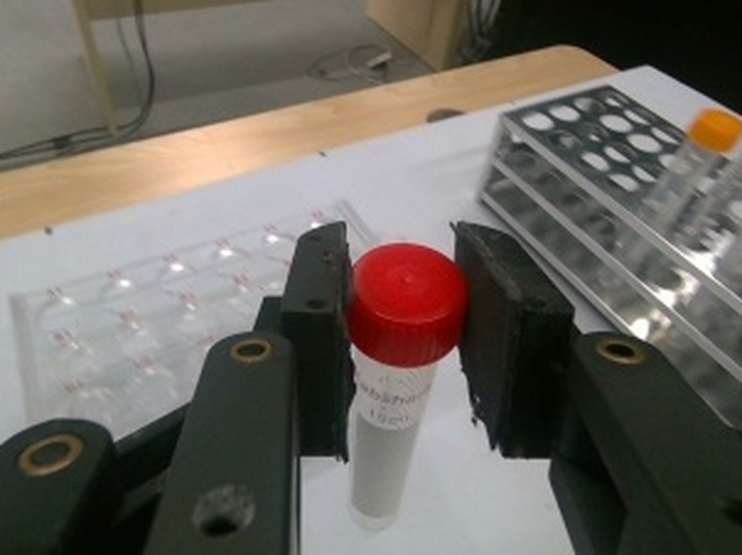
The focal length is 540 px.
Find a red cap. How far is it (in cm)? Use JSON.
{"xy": [406, 315], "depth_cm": 9.1}
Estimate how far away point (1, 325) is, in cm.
29.0
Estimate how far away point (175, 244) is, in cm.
33.9
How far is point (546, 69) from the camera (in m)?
0.589
